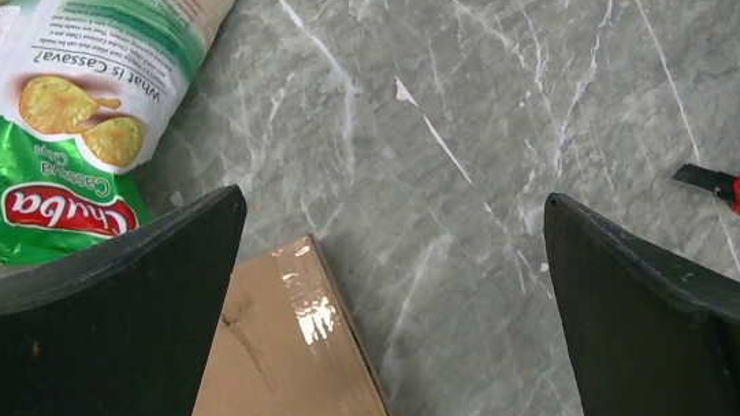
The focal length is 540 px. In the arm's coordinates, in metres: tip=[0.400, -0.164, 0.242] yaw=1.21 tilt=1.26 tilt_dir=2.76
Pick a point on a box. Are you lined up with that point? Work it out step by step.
Box: pixel (287, 393)
Where the gripper would land if lowered vertically: (384, 290)
Offset right in the picture ≈ -0.049 m
Offset up in the picture ≈ -0.060 m
Picture right, in the arm's axes = (cos(yaw), sin(yaw)) = (cos(1.21), sin(1.21)) = (0.353, 0.936)
Picture up, in the arm's axes = (-sin(yaw), cos(yaw)) = (-0.936, 0.353)
Move = offset right × picture right + offset up × picture up = -0.049 × (0.353, 0.936) + (-0.060) × (-0.936, 0.353) = (0.039, -0.067) m
Target = tip + move = (0.400, -0.164) + (0.039, -0.067) = (0.439, -0.231) m
Distance to move = √(0.039² + (-0.067)²) = 0.078 m
Lined up (within 0.02 m)? 0.078 ≥ 0.02, so no
